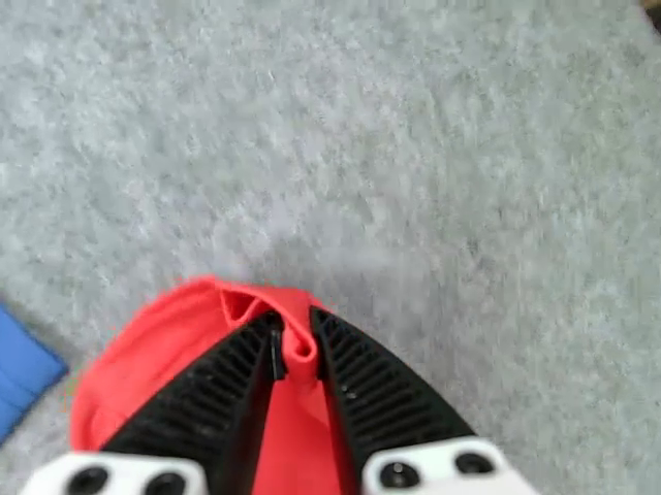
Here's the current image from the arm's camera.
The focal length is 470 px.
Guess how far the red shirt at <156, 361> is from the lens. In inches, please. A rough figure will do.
6 in.
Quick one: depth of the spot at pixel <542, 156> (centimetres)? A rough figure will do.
21 cm.
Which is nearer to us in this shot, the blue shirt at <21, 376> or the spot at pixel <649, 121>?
The blue shirt at <21, 376>.
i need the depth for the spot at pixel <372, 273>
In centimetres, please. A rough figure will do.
19 cm.
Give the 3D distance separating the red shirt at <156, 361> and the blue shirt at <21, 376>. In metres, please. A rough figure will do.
0.05 m.
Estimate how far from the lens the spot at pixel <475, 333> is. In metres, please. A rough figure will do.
0.20 m.
